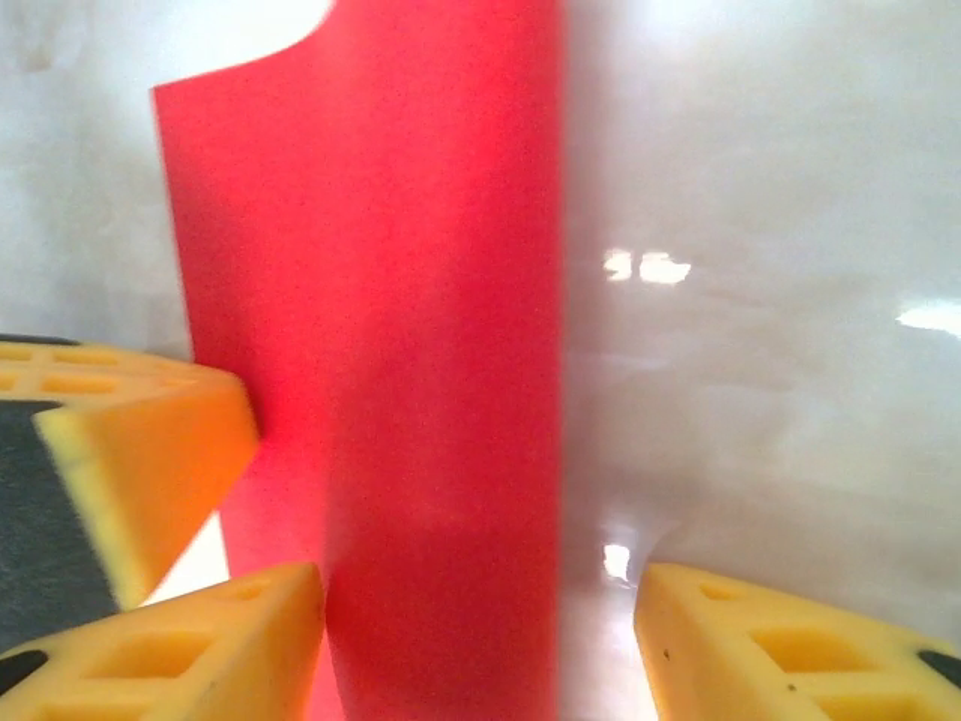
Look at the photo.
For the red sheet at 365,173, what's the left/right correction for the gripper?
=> Left 1.9 cm.
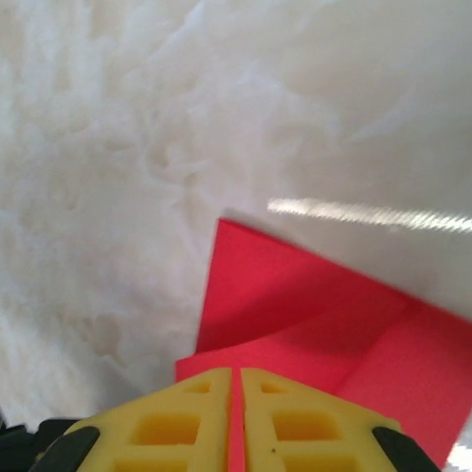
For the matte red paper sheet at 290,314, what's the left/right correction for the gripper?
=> Right 1.8 cm.
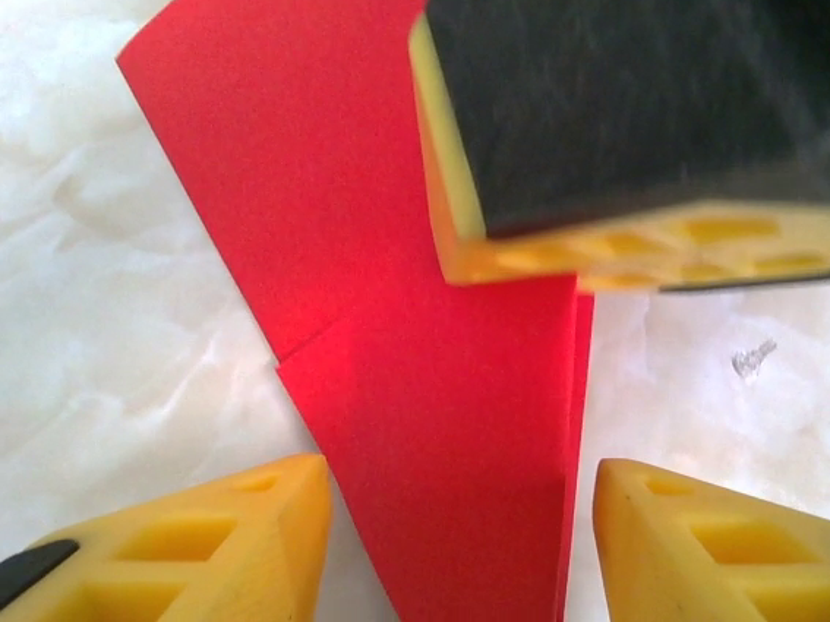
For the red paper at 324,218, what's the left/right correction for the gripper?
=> Left 3.0 cm.
